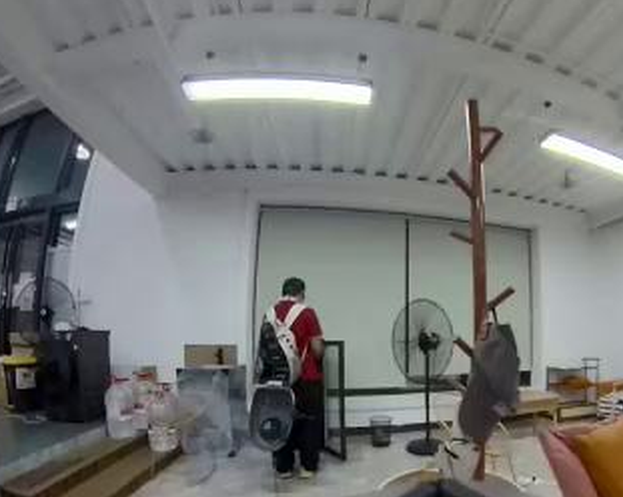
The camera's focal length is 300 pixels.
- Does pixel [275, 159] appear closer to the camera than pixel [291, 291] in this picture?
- no
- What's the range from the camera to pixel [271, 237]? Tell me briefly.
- Depth: 3.64 m.
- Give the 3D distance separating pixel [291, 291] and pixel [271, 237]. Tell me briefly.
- I'd say 1.40 m.
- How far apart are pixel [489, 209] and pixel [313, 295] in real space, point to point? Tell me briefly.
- The distance is about 2.33 m.
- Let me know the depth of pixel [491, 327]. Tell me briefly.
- Its depth is about 0.52 m.
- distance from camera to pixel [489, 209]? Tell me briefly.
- I'd say 3.29 m.
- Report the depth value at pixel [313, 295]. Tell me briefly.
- The depth is 3.40 m.
